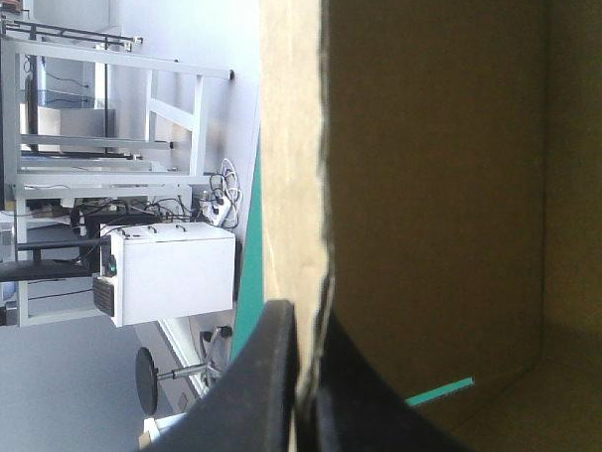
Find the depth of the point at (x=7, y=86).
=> About 196 cm.
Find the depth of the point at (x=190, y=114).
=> About 304 cm.
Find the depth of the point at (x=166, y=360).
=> About 388 cm.
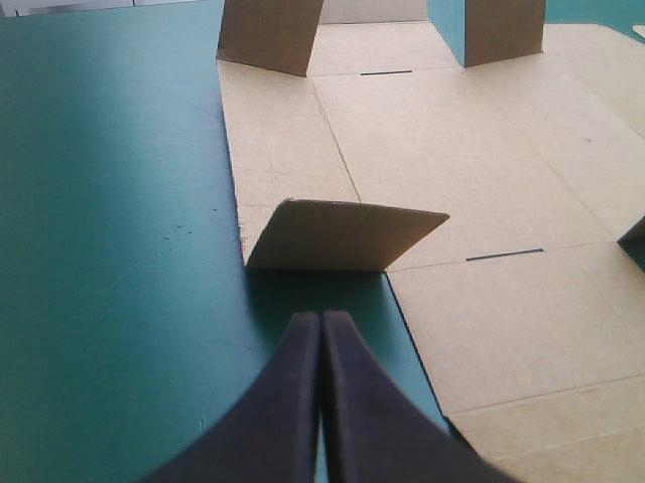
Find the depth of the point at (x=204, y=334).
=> About 29 cm.
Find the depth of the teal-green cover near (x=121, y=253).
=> About 33 cm.
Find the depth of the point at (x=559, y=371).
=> About 28 cm.
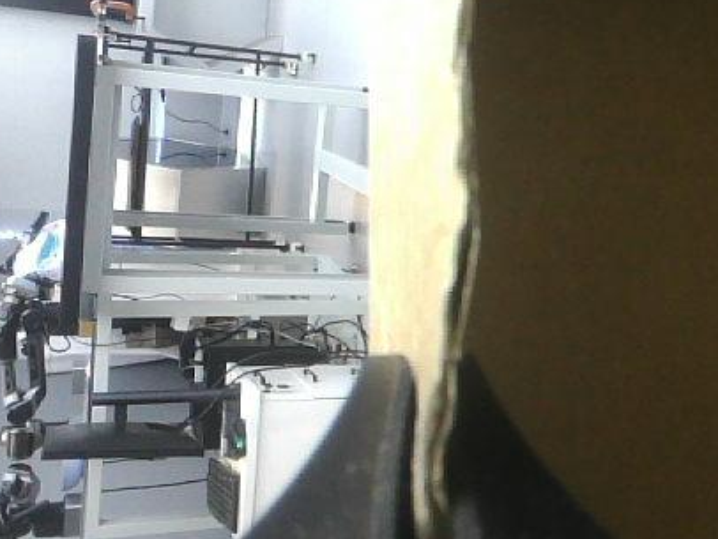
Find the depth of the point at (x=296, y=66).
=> About 446 cm.
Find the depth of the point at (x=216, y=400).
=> About 277 cm.
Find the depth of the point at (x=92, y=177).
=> About 232 cm.
